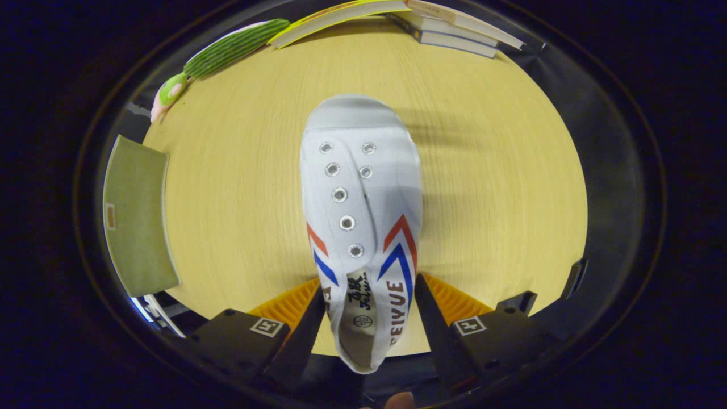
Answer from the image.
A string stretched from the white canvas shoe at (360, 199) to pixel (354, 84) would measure 6 in.
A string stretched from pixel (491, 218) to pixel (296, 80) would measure 11 in.
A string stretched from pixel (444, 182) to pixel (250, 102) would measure 10 in.
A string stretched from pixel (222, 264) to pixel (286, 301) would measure 4 in.
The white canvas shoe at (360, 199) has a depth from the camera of 3 in.
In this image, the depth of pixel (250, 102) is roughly 6 in.
